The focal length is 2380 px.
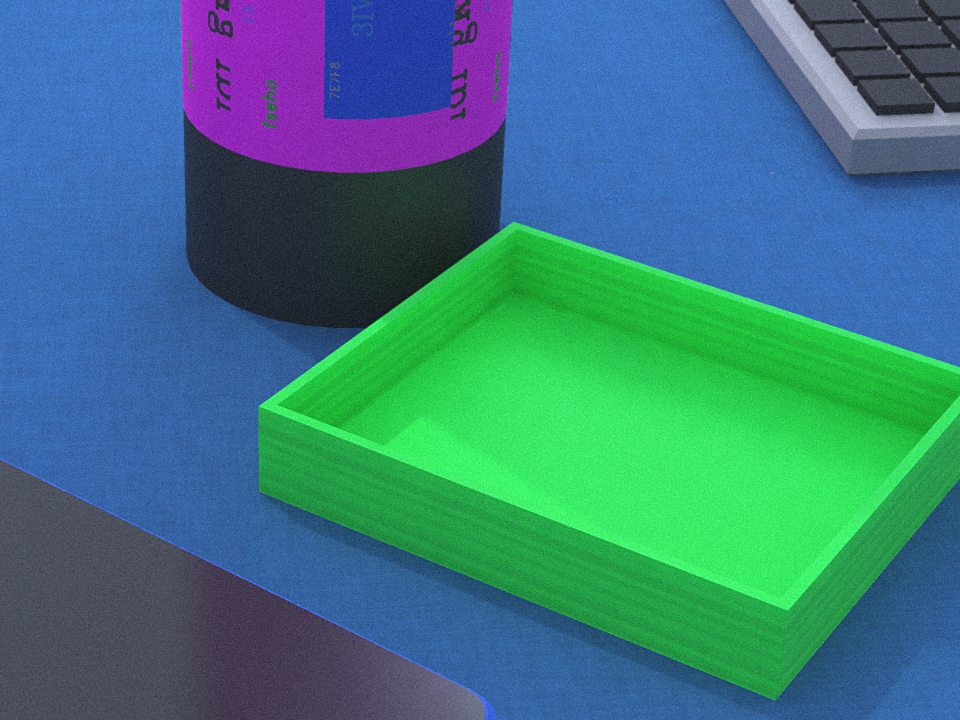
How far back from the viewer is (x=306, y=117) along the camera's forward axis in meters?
0.522

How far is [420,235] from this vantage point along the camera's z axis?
543mm

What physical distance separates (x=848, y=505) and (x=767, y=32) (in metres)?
0.231

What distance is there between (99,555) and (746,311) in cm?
15.7

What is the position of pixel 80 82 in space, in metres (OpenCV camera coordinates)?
(-0.110, -0.077, 0.658)

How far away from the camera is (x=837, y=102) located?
63.6cm

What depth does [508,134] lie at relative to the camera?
0.642m

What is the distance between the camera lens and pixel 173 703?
41.8cm

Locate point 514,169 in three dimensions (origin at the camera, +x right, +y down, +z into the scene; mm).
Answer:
(9, -50, 624)

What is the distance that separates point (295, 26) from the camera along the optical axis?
0.512 m

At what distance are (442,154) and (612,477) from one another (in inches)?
3.49

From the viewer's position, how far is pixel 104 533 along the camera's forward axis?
0.461 m

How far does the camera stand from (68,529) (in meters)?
0.462

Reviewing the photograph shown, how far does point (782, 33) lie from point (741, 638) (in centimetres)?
28.1

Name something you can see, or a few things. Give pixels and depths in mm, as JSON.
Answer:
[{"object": "tray", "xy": [625, 450], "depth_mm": 505}]

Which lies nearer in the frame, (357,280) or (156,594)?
(156,594)

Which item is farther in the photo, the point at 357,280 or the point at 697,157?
the point at 697,157
